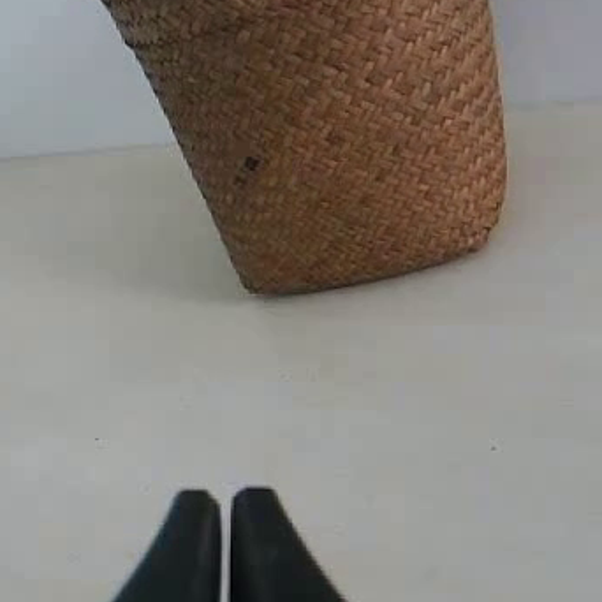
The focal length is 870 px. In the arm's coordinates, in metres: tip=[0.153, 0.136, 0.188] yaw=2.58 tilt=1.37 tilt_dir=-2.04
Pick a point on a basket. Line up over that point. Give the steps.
Basket: pixel (319, 64)
Spot straight below the gripper: below the image
Error right in the image ≈ 0.028 m
Error up in the image ≈ 0.374 m
Image right, in the arm's axes = (cos(yaw), sin(yaw)) = (cos(2.58), sin(2.58)) = (-0.846, 0.533)
Image up, in the arm's axes = (-sin(yaw), cos(yaw)) = (-0.533, -0.846)
Move = error right × image right + error up × image up = 0.028 × (-0.846, 0.533) + 0.374 × (-0.533, -0.846) = (-0.223, -0.301) m
Target = tip + move = (0.153, 0.136) + (-0.223, -0.301) = (-0.070, -0.165) m
Length of the move = √((-0.223)² + (-0.301)²) = 0.375 m
Lined up before the move (within 0.02 m)? 0.375 ≥ 0.02, so no
